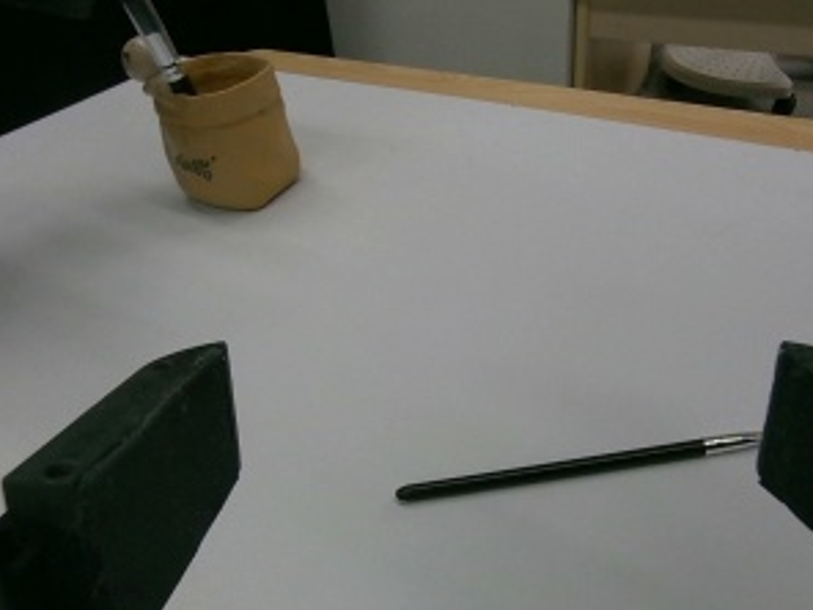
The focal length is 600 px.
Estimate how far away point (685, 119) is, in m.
0.457
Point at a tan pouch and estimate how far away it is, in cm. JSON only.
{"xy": [232, 155], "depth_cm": 35.8}
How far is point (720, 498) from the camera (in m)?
0.206
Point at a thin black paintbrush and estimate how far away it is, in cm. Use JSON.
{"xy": [701, 446], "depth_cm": 22.0}
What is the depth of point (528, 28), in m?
1.452
